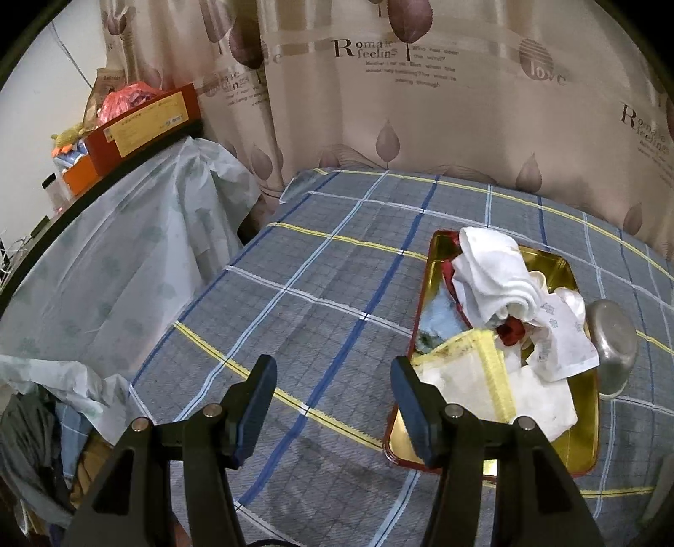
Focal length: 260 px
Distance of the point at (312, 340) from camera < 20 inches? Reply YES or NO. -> YES
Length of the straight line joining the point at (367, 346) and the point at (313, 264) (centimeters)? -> 14 centimeters
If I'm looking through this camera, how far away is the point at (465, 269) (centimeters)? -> 19 centimeters
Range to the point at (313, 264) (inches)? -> 13 inches
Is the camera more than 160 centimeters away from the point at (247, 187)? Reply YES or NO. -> NO
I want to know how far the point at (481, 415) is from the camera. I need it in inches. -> 6 inches
